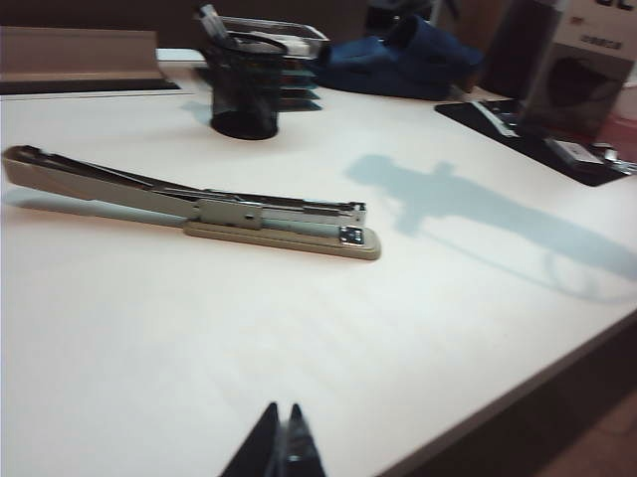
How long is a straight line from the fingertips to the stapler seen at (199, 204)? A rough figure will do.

28 cm

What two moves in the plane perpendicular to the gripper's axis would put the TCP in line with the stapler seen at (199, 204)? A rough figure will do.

left 9 cm, then down 7 cm

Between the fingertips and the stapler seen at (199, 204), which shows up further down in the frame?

the fingertips

